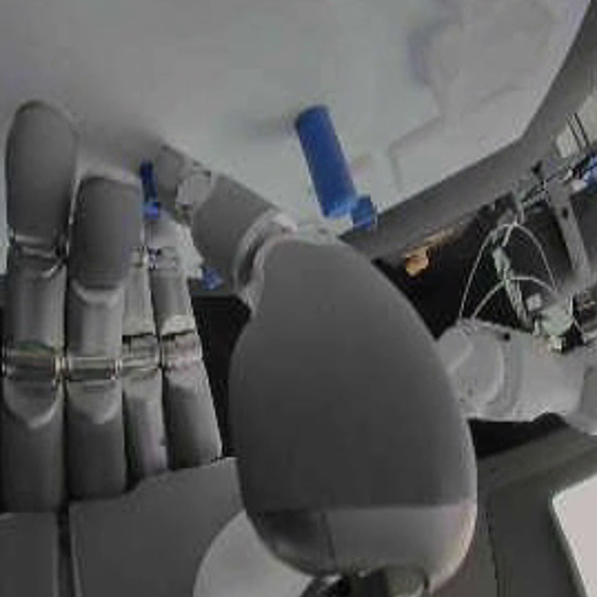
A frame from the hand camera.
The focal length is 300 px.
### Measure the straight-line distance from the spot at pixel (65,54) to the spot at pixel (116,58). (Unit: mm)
16 mm

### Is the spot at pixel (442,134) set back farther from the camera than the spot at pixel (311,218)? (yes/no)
no

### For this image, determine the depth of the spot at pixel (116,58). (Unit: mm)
65 mm

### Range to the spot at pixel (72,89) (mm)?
65 mm

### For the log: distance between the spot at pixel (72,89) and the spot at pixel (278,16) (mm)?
70 mm

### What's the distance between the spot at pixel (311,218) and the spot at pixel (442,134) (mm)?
132 mm

